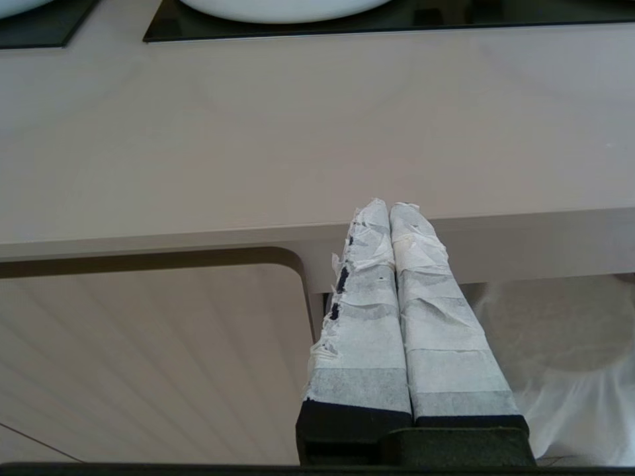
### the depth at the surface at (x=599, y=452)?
Approx. 27.0 in

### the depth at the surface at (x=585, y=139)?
Approx. 13.0 in

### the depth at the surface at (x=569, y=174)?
Approx. 12.0 in

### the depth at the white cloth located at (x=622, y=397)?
Approx. 24.8 in

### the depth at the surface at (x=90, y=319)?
Approx. 15.0 in

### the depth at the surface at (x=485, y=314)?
Approx. 27.7 in

